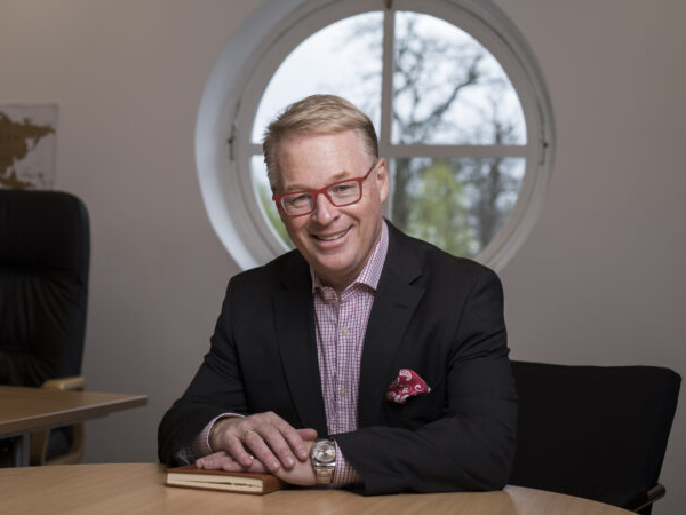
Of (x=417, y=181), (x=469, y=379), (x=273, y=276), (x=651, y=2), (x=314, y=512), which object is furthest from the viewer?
(x=417, y=181)

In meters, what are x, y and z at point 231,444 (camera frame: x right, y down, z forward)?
(-0.19, 0.32, 1.57)

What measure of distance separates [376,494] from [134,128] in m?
2.80

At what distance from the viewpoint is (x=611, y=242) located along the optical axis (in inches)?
124

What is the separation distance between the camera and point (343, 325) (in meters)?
1.92

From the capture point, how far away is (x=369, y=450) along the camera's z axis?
58.9 inches

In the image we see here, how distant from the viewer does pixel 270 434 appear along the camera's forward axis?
1526 mm

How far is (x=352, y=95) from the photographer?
12.4ft

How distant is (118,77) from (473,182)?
1603 mm

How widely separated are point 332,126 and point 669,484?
195 cm

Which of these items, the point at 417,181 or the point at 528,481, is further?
the point at 417,181

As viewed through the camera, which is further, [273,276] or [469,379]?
[273,276]

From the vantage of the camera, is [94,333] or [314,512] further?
[94,333]

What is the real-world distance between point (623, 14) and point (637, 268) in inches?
34.2

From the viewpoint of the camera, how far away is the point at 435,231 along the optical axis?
3.67 m

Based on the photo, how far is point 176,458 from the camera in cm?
172

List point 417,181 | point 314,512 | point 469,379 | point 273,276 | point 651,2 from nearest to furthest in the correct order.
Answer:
point 314,512, point 469,379, point 273,276, point 651,2, point 417,181

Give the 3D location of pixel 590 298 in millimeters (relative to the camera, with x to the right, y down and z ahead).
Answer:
(856, 140, 3180)

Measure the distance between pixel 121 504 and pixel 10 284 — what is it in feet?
6.80

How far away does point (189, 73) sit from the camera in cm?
383

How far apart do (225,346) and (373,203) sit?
0.45m

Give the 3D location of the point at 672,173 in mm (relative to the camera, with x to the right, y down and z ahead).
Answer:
(1102, -281, 3073)

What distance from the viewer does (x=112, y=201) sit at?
13.0 feet
